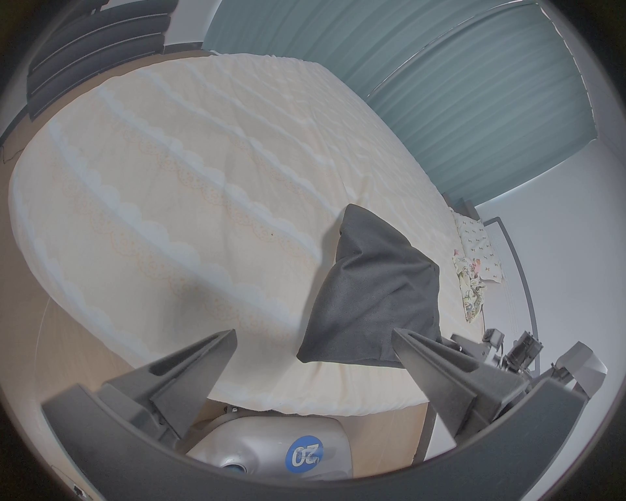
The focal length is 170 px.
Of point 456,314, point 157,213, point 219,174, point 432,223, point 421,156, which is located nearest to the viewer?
point 157,213

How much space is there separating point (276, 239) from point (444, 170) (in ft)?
6.495

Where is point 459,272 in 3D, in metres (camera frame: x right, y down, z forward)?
(0.691, 0.101, 0.636)

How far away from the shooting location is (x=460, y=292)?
591 mm

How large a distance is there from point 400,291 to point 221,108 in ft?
1.176

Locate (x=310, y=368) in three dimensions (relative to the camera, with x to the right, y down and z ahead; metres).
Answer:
(-0.001, 0.108, 0.137)

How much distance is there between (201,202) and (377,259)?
191 millimetres

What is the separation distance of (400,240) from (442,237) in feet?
1.968

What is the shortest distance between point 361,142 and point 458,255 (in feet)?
2.546

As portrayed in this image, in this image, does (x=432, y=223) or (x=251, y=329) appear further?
(x=432, y=223)

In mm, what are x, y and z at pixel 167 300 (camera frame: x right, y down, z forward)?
(-101, 34, 92)

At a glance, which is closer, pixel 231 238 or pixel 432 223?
pixel 231 238

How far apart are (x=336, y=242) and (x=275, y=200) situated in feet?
0.289

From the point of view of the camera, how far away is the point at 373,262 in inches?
7.23

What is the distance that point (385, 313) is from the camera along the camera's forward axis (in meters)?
0.182

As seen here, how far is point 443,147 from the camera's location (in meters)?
1.168

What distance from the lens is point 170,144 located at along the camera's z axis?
0.120m

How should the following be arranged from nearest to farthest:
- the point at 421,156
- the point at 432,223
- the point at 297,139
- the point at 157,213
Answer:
1. the point at 157,213
2. the point at 297,139
3. the point at 432,223
4. the point at 421,156

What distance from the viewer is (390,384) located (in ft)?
0.606

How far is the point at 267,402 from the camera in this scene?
11.1 cm

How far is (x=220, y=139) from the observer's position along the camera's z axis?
157mm

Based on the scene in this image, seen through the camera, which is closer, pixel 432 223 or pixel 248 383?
pixel 248 383

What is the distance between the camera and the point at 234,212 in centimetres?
14.3
